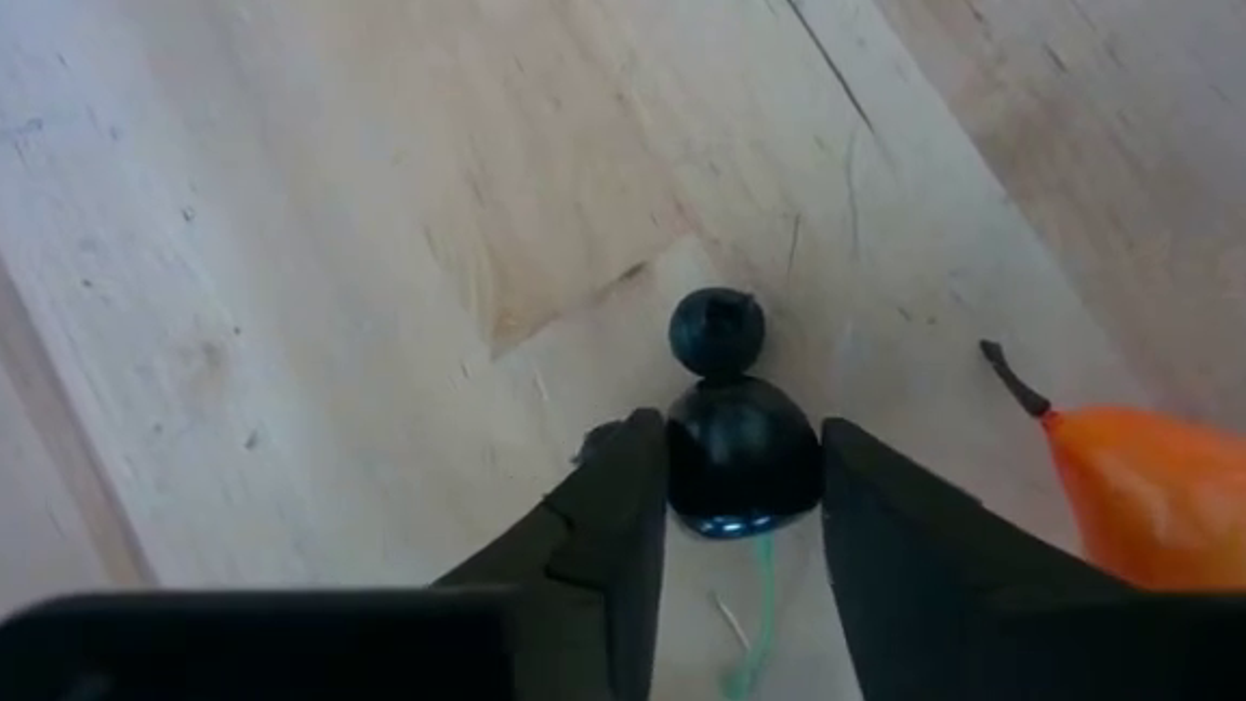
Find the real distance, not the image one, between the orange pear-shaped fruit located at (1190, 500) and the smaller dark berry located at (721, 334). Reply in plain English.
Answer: Around 0.065 meters, point to point.
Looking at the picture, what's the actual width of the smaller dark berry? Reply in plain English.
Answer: It's about 0.015 meters across.
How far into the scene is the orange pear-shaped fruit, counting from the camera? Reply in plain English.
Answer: Depth: 0.086 meters.
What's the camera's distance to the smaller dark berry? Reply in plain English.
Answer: Roughly 0.110 meters.
